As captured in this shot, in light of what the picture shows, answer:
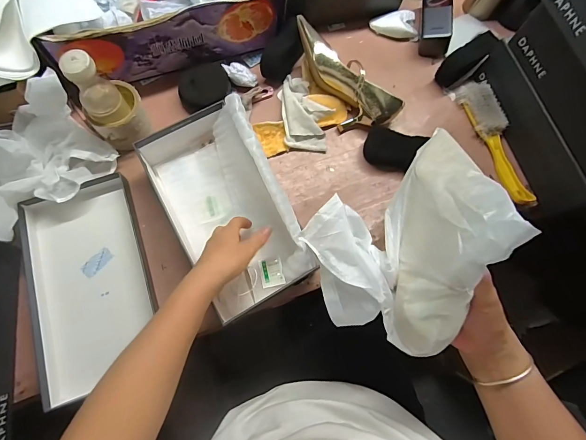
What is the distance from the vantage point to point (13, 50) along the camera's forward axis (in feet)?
1.473

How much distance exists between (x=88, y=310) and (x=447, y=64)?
0.729 meters

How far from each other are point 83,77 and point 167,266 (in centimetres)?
29.9

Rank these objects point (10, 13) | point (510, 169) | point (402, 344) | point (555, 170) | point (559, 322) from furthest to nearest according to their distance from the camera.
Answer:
1. point (559, 322)
2. point (510, 169)
3. point (555, 170)
4. point (10, 13)
5. point (402, 344)

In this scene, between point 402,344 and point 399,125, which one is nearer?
point 402,344

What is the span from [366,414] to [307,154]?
1.273ft

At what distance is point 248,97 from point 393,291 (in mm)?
411

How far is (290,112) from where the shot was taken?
1.929 feet

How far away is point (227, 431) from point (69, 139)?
1.583 feet

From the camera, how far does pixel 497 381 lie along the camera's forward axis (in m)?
0.369

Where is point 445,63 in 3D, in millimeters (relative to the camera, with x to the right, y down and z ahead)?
(275, -287, 624)

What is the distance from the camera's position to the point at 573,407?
0.795 meters

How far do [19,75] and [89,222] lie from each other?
0.786 feet

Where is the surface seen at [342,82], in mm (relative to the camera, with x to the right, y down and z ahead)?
(83, -236, 575)

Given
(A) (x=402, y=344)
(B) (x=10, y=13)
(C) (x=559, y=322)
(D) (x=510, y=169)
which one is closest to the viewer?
(A) (x=402, y=344)

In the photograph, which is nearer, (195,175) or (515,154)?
(195,175)

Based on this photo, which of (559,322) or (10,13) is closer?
(10,13)

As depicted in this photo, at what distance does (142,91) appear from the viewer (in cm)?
61.2

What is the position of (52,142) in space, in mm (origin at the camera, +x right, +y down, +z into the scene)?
(-393, -126, 515)

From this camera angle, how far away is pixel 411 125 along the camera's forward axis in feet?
2.107

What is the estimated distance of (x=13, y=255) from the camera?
1.620 ft

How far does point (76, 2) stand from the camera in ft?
1.626

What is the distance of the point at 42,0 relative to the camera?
1.534 ft
